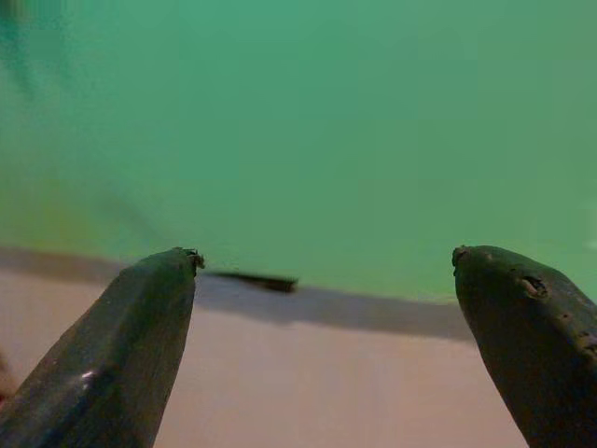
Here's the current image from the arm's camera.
Camera distance of the point at [276, 306] (centimetres)?
Answer: 32.8 centimetres
Give me the direct distance from the point at [500, 343] to the point at [276, 306]. Measure in centimetres.
Answer: 25.9 centimetres
Check: the point at [500, 343] nearer than 10 centimetres to camera?
Answer: yes
Judging from the image, how far is the point at [28, 24] from the point at [305, 353] (centimetres)?
Answer: 32.5 centimetres
